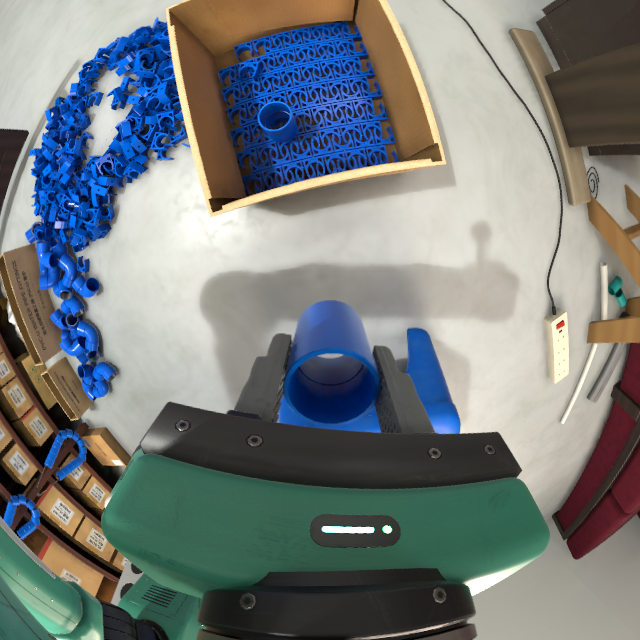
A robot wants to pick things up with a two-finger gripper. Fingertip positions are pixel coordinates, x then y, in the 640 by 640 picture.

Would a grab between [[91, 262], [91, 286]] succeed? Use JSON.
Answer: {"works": false, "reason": "finger_hits_object"}

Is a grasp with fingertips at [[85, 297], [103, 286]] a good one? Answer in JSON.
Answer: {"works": true}

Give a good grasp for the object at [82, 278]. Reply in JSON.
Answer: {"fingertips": [[93, 268], [93, 302]]}

